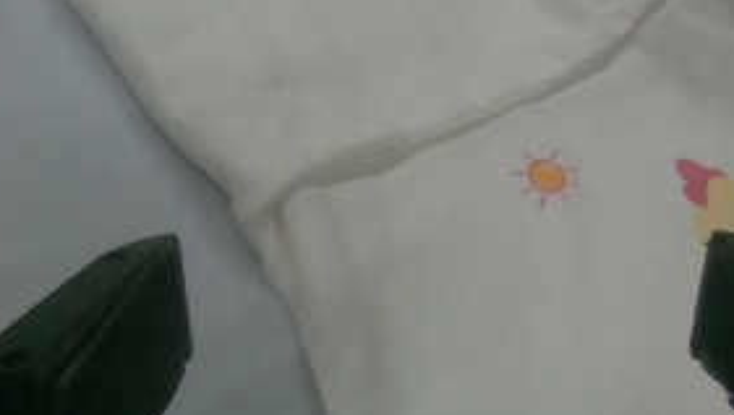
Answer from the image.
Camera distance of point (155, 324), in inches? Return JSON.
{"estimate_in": 3.3}
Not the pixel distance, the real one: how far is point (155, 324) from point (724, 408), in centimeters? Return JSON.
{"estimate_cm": 17.1}
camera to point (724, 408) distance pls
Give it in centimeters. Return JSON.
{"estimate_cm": 16.9}
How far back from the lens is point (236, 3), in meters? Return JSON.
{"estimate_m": 0.202}
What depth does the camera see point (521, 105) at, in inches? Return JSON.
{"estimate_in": 8.8}
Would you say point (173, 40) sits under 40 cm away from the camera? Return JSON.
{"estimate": true}
